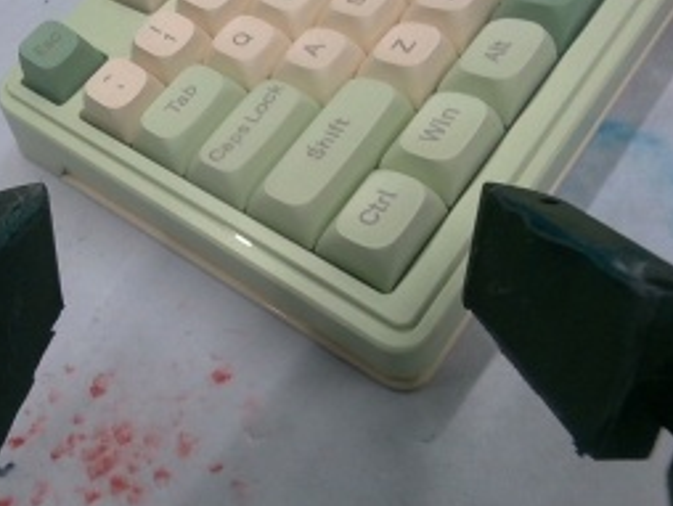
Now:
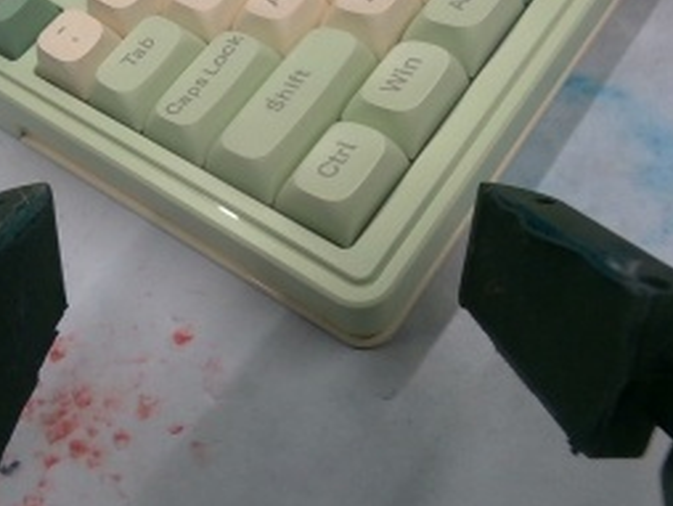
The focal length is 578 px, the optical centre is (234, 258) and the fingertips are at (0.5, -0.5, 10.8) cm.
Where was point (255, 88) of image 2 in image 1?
[296, 136]
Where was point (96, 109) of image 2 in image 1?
[139, 153]
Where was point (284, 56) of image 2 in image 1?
[324, 105]
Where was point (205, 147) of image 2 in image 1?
[247, 192]
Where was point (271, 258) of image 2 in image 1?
[312, 302]
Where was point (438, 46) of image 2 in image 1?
[475, 97]
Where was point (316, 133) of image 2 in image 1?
[356, 181]
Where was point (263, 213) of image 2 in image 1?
[303, 256]
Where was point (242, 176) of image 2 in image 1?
[284, 221]
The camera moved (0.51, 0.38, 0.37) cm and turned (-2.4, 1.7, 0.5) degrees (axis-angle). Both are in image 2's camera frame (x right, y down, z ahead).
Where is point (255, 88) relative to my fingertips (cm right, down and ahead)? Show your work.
In image 1: (296, 136)
Lens distortion: small
With the camera's turn undone = (296, 136) rotated by (2.4, -1.7, -0.5) degrees = (278, 110)
Shift in x = 278 − 255 = 23 px
Pixels from centre = 278 − 234 = 44 px
Depth = (focal length × move right − pixels from centre × move ahead) ÷ shift = (578 × 0.51 − 44 × 0.37) ÷ 23 = (294.78 − 16.28) ÷ 23 = 278.5 ÷ 23 = 12.1 cm
Right of the camera = (x − centre x) × depth ÷ focal length = (255 − 234) × 12.1 ÷ 578 = 0.4 cm
Down from the camera = (y − centre y) × depth ÷ focal length = (88 − 258) × 12.1 ÷ 578 = -3.6 cm
From the fingertips = (right, down, depth) − fingertips = (0.4, -3.6, 12.1) − (0.5, -0.5, 10.8) = (-0.1, -3.1, 1.3) cm
Between the fingers? no
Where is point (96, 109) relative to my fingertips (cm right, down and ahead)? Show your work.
In image 1: (139, 153)
Lens distortion: small
With the camera's turn undone = (139, 153) rotated by (2.4, -1.7, -0.5) degrees = (119, 128)
Shift in x = 119 − 96 = 23 px
Pixels from centre = 119 − 234 = -115 px
Depth = (focal length × move right − pixels from centre × move ahead) ÷ shift = (578 × 0.51 − (-115) × 0.37) ÷ 23 = (294.78 − (-42.55)) ÷ 23 = 337.33 ÷ 23 = 14.7 cm
Right of the camera = (x − centre x) × depth ÷ focal length = (96 − 234) × 14.7 ÷ 578 = -3.5 cm
Down from the camera = (y − centre y) × depth ÷ focal length = (109 − 258) × 14.7 ÷ 578 = -3.8 cm
From the fingertips = (right, down, depth) − fingertips = (-3.5, -3.8, 14.7) − (0.5, -0.5, 10.8) = (-4.0, -3.3, 3.9) cm
Between the fingers? no
